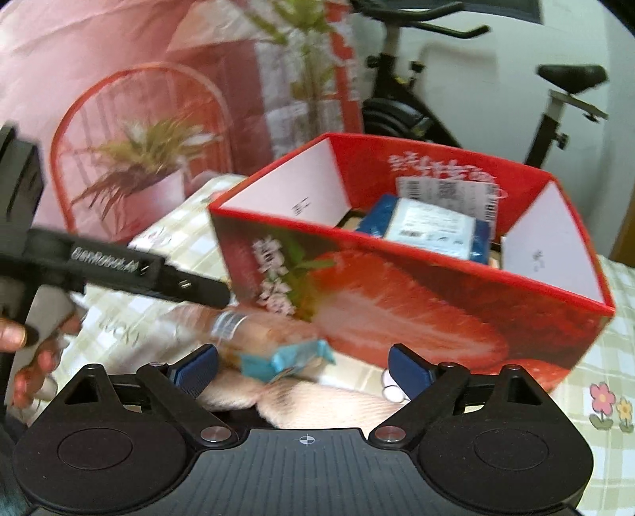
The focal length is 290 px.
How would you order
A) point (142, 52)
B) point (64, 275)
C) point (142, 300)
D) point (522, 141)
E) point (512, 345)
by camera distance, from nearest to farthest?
point (64, 275), point (512, 345), point (142, 300), point (142, 52), point (522, 141)

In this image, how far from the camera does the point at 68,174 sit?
0.386 metres

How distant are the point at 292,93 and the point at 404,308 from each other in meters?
0.723

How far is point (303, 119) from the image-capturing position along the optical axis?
752 mm

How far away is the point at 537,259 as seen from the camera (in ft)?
0.701

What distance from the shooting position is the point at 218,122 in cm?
58.2

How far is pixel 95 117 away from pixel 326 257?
0.515 m

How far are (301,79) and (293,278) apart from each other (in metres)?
0.704

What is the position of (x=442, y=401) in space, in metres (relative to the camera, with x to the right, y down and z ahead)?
(0.036, 0.032, 0.067)

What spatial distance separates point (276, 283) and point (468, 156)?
26.2 cm

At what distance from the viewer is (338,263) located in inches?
7.49

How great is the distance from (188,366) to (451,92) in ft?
4.278

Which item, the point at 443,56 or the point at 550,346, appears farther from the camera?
the point at 443,56

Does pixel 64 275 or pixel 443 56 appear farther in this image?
pixel 443 56

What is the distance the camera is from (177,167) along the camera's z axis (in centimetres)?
56.1

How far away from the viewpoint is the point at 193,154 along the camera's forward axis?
574 millimetres

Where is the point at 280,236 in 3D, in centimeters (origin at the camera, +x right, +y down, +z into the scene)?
(-1.6, -2.8, 20.4)

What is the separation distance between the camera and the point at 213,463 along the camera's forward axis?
0.047 metres

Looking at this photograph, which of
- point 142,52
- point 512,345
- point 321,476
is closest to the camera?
point 321,476

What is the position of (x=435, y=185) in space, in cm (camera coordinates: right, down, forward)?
(16.3, -11.4, 32.8)

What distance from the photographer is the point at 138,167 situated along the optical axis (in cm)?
49.3

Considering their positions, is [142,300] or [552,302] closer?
[552,302]

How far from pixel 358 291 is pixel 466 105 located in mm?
1174
